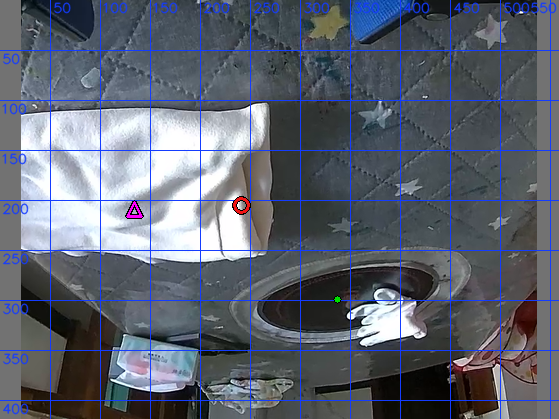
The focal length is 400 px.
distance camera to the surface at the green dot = 506mm
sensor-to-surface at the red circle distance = 277mm
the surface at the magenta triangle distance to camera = 277mm
